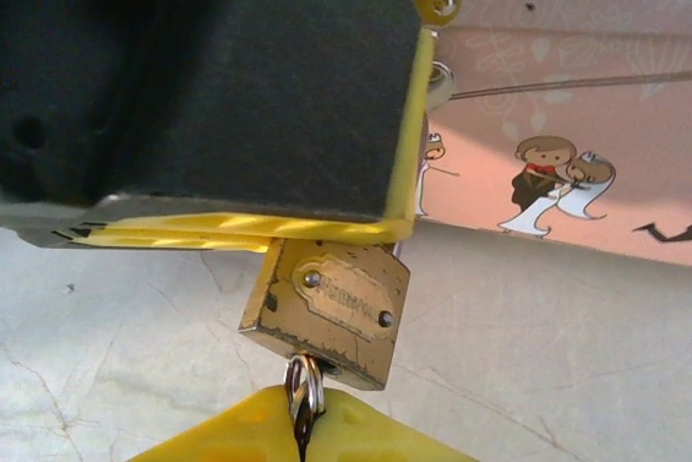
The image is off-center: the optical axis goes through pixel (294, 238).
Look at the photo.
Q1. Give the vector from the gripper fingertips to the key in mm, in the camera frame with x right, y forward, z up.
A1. [0, -5, 9]

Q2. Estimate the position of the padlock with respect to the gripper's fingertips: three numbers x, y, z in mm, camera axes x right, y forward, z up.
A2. [5, -6, 22]

